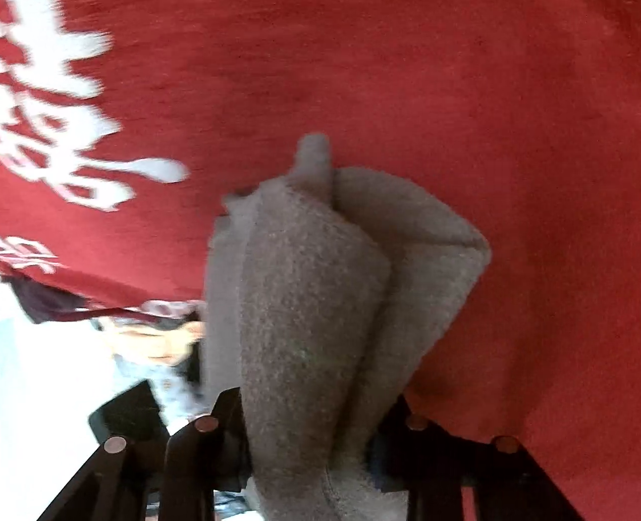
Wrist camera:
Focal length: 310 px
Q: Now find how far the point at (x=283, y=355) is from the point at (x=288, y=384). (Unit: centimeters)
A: 0.9 centimeters
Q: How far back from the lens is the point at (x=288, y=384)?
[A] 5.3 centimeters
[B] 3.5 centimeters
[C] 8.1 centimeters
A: [C] 8.1 centimeters
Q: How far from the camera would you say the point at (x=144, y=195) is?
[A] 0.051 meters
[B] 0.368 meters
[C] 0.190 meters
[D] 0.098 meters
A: [C] 0.190 meters
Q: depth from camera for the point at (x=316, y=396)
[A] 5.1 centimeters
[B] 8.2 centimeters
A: [B] 8.2 centimeters
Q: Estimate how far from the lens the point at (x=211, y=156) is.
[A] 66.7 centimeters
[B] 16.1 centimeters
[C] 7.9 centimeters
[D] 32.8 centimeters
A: [B] 16.1 centimeters
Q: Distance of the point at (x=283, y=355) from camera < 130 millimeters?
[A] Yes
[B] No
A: [A] Yes
